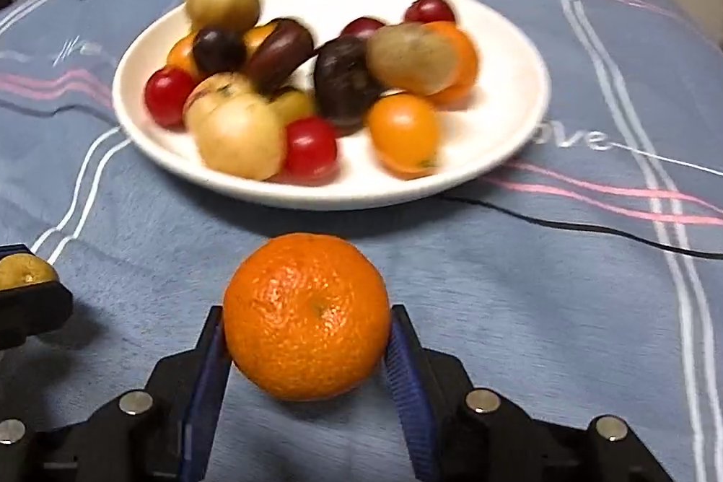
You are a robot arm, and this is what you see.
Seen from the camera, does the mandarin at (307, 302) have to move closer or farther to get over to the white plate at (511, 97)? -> Farther.
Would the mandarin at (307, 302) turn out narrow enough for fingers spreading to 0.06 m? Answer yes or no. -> Yes.
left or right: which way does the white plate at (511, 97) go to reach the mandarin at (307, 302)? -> Left.
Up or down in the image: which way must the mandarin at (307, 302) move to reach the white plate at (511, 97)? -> Up.
